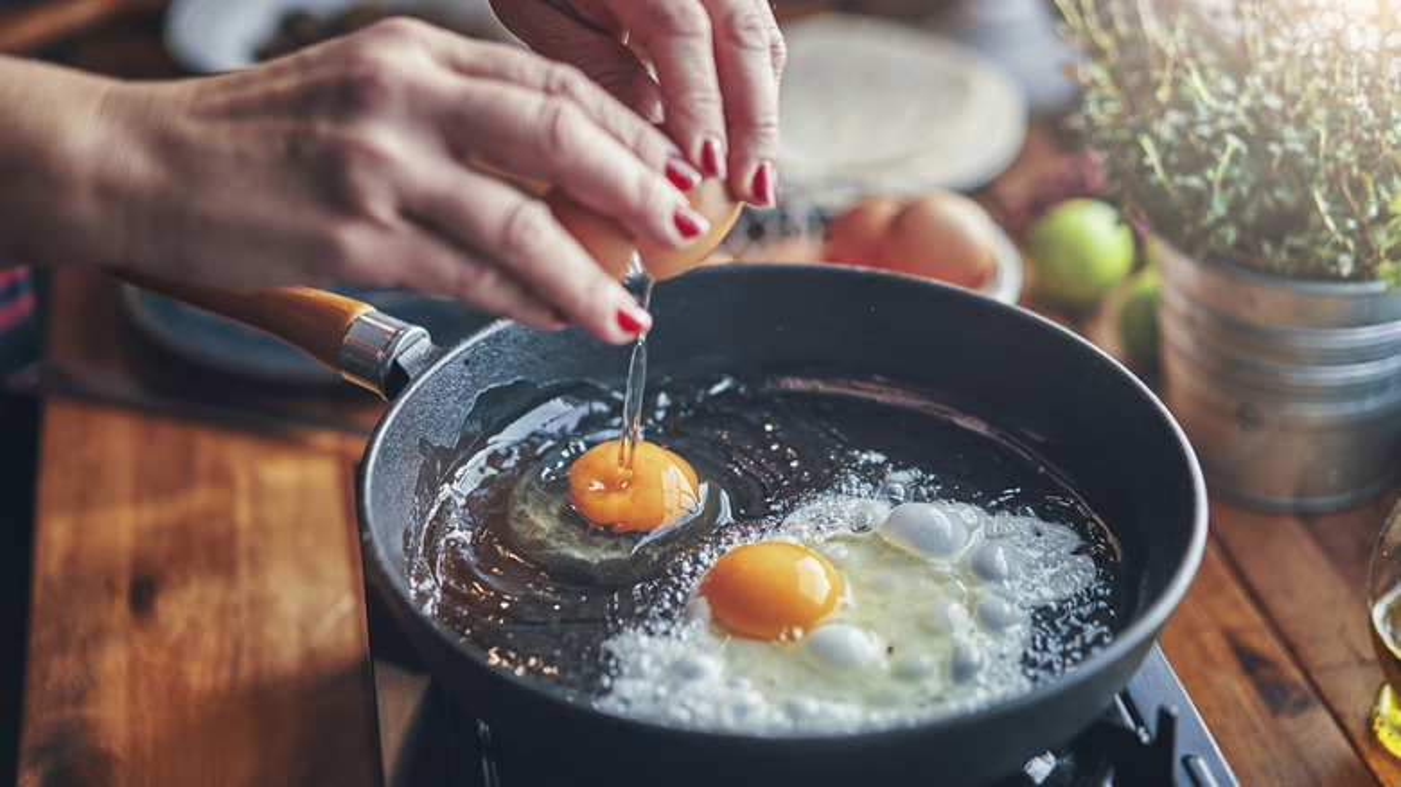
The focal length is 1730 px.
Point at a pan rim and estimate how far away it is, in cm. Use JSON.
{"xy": [911, 730], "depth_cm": 46.7}
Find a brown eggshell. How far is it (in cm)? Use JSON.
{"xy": [651, 254], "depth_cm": 54.2}
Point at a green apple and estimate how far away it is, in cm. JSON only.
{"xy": [1080, 252], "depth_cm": 85.5}
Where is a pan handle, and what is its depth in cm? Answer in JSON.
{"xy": [315, 327], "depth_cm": 59.9}
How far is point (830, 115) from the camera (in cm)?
104.1
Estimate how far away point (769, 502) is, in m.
0.622
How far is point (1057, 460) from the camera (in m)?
0.629
